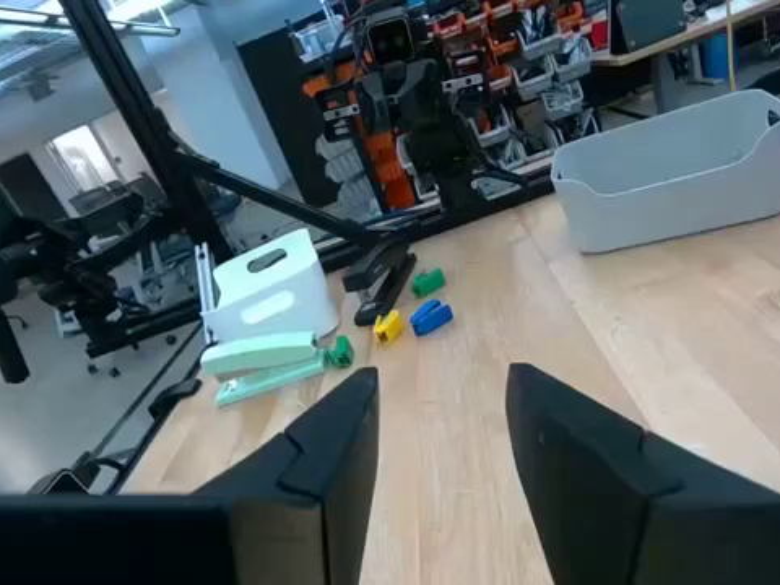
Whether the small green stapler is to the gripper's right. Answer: No.
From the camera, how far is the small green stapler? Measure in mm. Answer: 504
